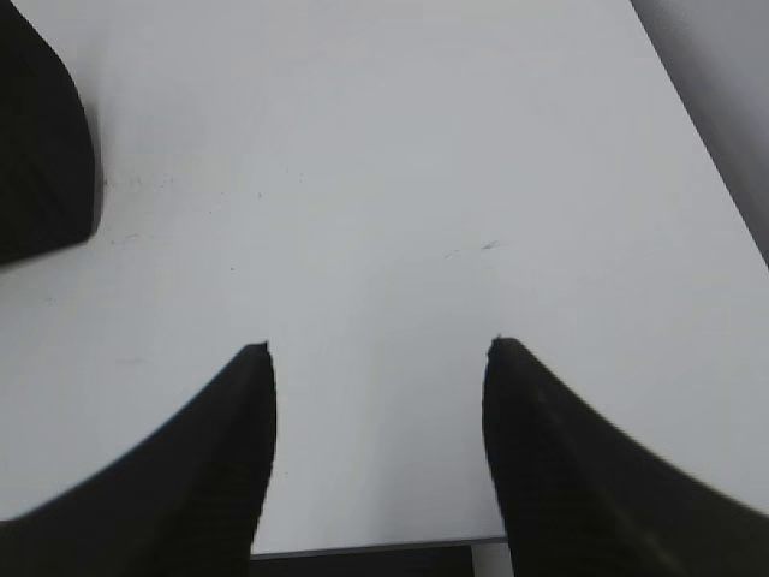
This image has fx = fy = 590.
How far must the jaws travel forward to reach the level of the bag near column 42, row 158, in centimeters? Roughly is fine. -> 26
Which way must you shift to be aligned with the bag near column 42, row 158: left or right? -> left
